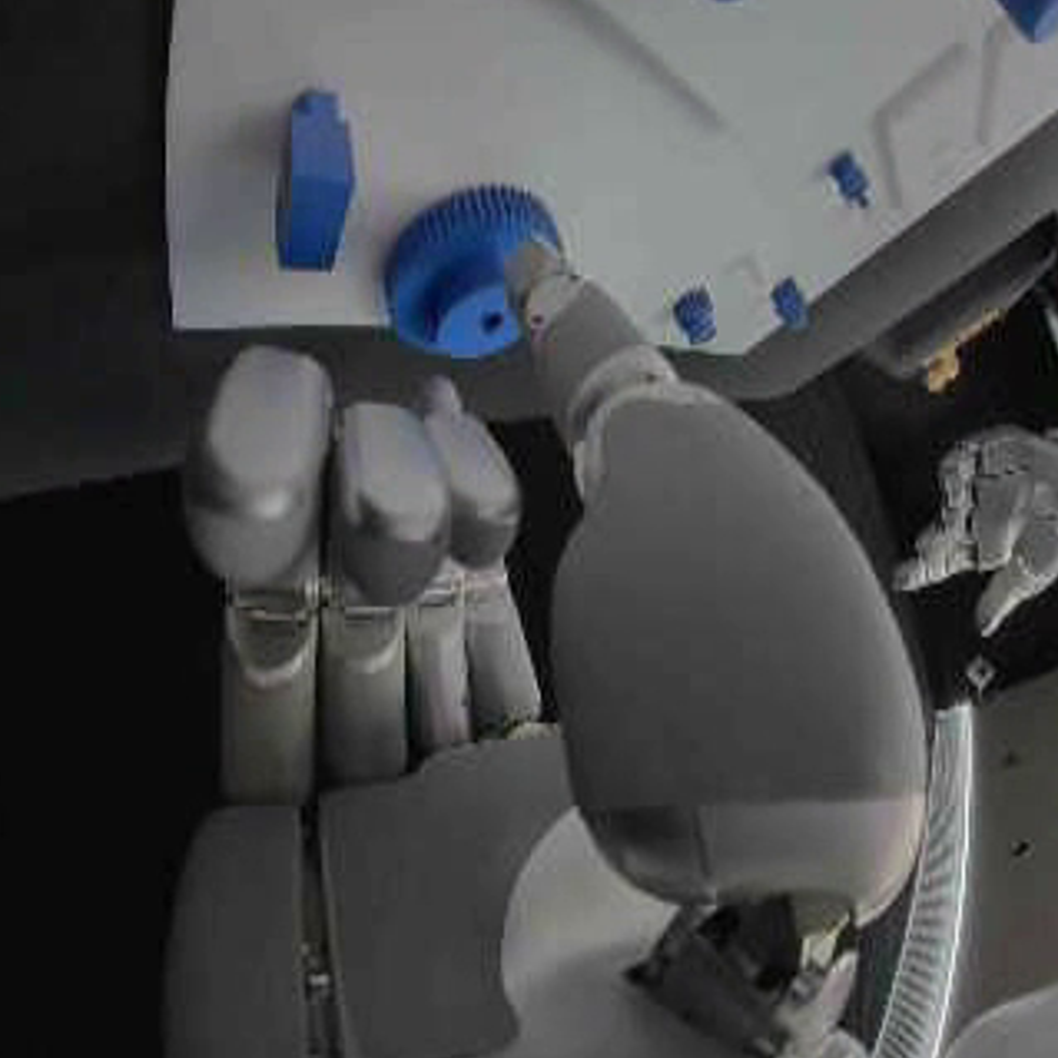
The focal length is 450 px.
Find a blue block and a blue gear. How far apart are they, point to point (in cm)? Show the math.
Blue block: at (316, 160), depth ≈ 6.8 cm
Blue gear: at (442, 273), depth ≈ 12.5 cm
Difference in the image plane ≈ 1.2 cm
Depth difference = 12.5 − 6.8 = 5.7 cm
Straight-line distance = √(difference in the image plane² + depth difference²) = √(1.2² + 5.7²) = 5.8 cm
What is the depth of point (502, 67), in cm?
8.8
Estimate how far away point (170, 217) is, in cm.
8.0
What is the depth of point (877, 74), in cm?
11.2
